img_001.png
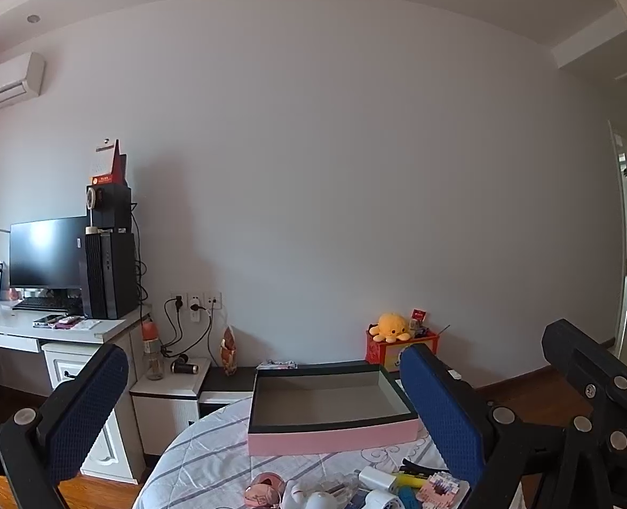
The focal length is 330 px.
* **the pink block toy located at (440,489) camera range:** 33 cm.
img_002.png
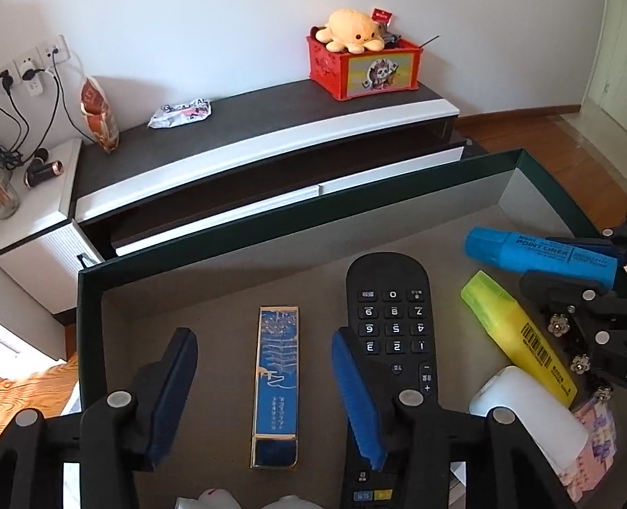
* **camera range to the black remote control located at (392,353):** 15 cm.
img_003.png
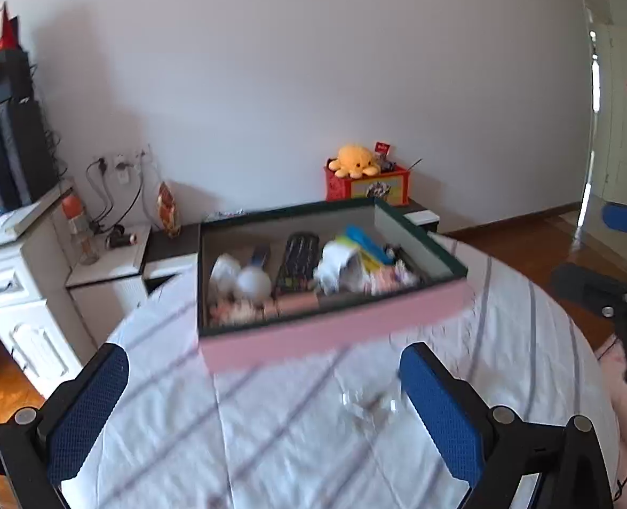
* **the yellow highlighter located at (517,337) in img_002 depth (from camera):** 15 cm.
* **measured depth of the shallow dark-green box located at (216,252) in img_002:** 15 cm.
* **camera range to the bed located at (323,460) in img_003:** 21 cm.
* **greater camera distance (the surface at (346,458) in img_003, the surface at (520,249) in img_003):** The surface at (520,249) in img_003.
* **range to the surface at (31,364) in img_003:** 82 cm.
